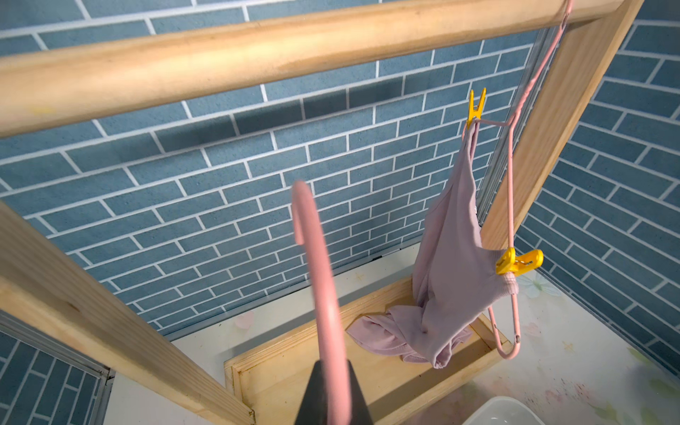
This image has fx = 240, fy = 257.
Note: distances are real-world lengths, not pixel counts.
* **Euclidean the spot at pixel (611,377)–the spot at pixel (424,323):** 412 mm
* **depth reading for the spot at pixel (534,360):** 515 mm
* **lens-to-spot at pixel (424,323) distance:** 455 mm
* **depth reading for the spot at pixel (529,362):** 513 mm
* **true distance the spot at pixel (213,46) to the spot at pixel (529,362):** 722 mm
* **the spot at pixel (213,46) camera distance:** 122 mm
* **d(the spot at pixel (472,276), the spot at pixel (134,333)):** 365 mm
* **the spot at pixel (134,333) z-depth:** 224 mm
